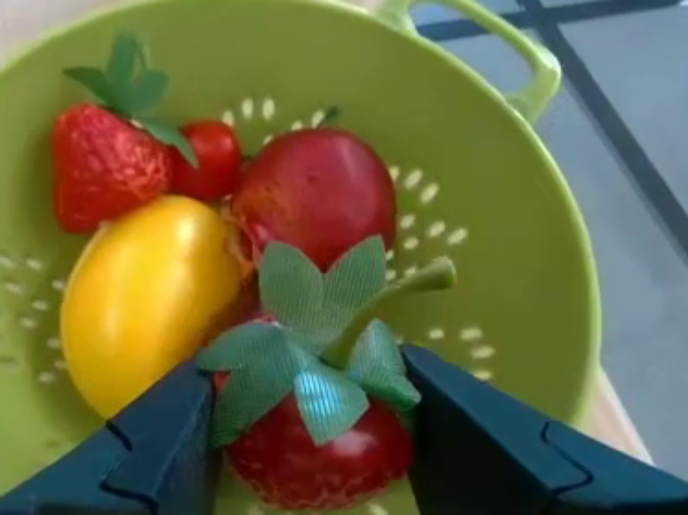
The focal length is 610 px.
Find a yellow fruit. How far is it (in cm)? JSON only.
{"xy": [154, 277], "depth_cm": 14.9}
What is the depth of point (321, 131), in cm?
15.9
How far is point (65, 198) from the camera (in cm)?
15.2
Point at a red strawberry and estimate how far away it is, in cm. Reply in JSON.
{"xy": [113, 163], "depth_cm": 14.9}
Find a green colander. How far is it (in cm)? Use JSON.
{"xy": [270, 56], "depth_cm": 17.0}
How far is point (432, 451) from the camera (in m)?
0.09
